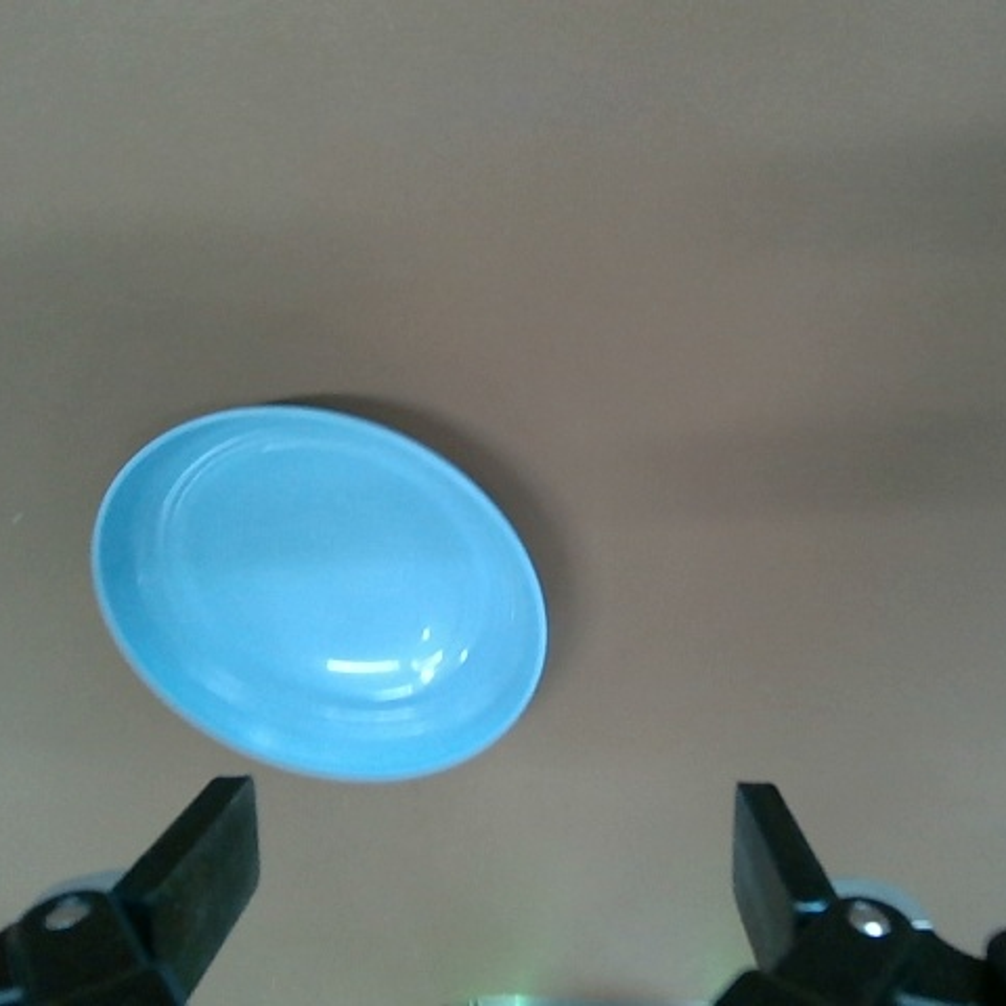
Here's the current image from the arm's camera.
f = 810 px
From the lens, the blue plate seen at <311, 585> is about 37.1 cm away.
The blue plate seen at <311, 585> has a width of 20.1 cm.
